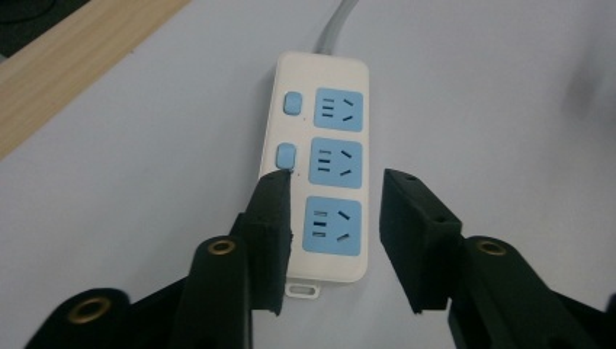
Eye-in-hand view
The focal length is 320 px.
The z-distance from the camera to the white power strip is 21.9 cm.
